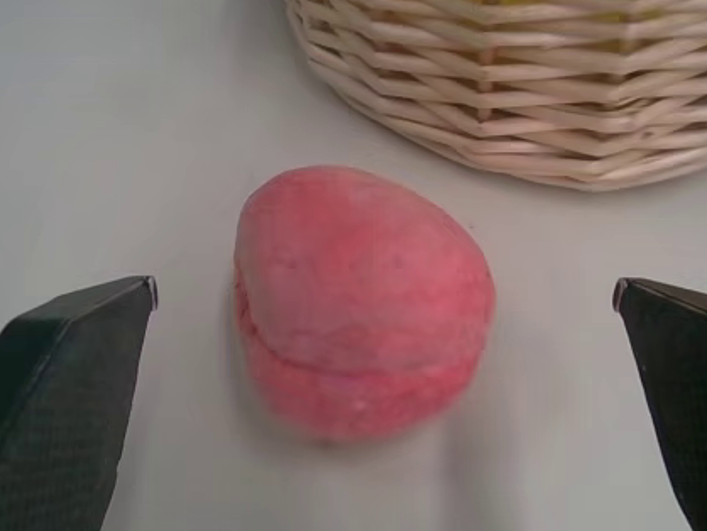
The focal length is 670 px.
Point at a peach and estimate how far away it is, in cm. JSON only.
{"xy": [362, 301], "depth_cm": 13.1}
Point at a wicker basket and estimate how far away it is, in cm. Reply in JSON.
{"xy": [569, 4], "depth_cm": 16.3}
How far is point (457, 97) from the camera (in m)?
0.197
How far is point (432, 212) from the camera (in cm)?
14.8
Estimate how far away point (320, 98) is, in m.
0.246
